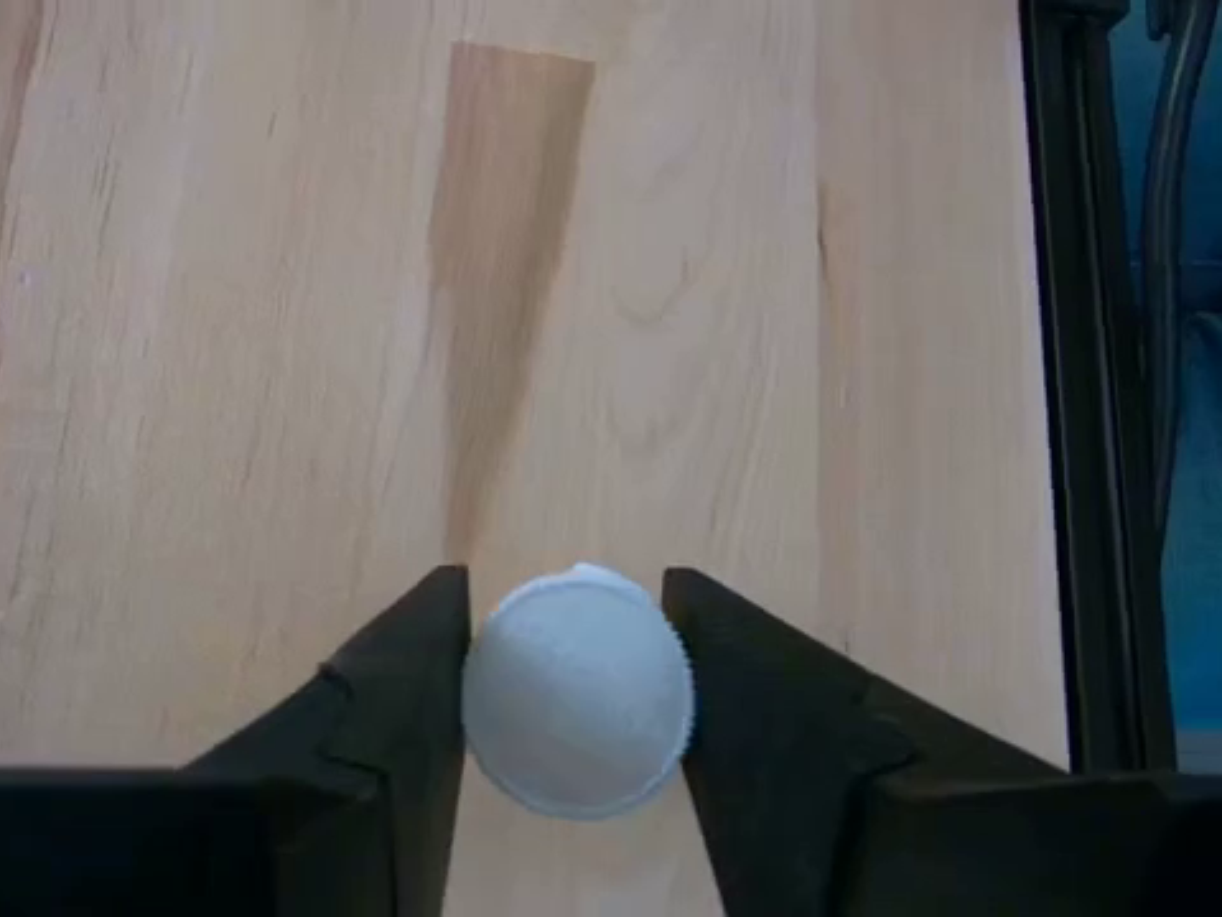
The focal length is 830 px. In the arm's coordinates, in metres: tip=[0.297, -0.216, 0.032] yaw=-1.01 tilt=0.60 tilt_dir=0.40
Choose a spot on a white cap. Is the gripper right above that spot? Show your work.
White cap: at (576, 694)
Spot straight below the gripper: (580, 609)
Gap right in the picture: about -0.005 m
Gap up in the picture: about -0.011 m
Picture right, in the arm's axes = (cos(yaw), sin(yaw)) = (cos(-1.01), sin(-1.01)) = (0.532, -0.847)
Picture up, in the arm's axes = (-sin(yaw), cos(yaw)) = (0.847, 0.532)
Move = gap right * picture right + gap up * picture up = -0.005 * (0.532, -0.847) + (-0.011) * (0.847, 0.532) = (-0.012, -0.002) m
Target = tip + move = (0.297, -0.216) + (-0.012, -0.002) = (0.285, -0.218) m
Length of the move = sqrt((-0.012)^2 + (-0.002)^2) = 0.012 m
Lined up (within 0.02 m)? 0.012 < 0.02, so yes
